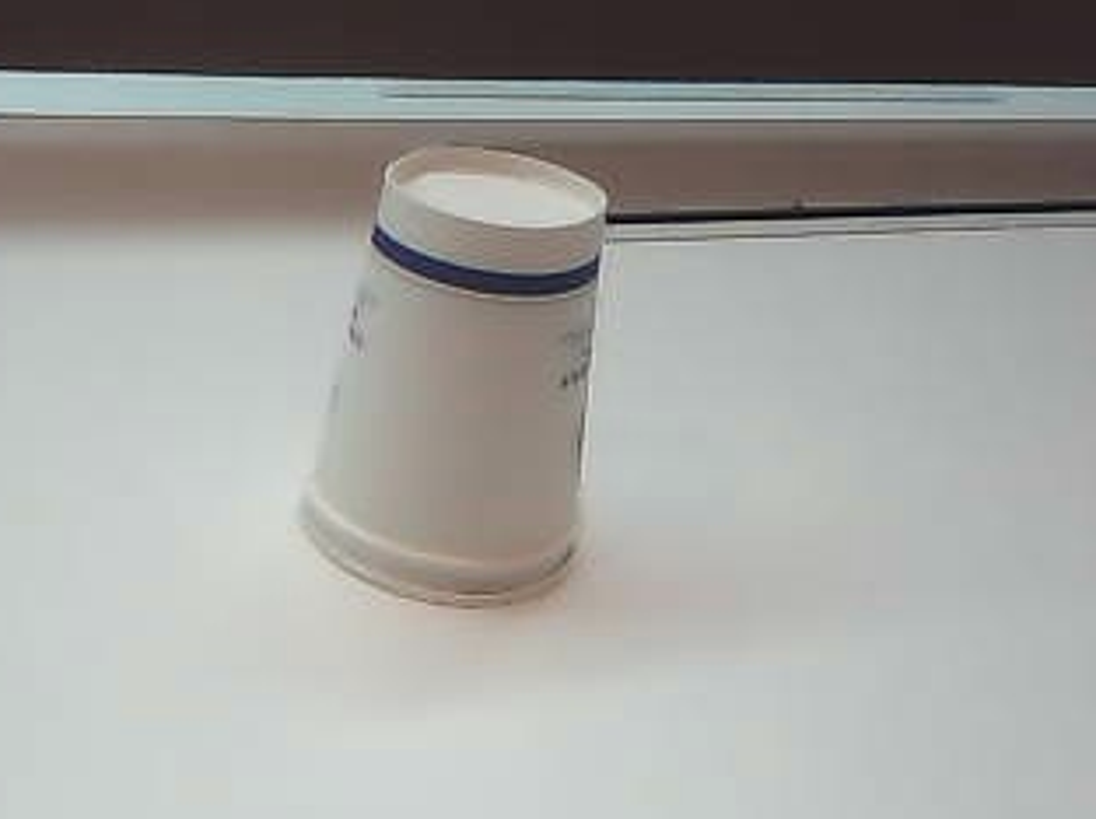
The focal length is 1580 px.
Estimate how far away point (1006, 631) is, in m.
0.428
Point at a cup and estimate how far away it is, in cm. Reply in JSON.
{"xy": [449, 470], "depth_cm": 38.9}
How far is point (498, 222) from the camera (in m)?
0.356
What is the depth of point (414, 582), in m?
0.407
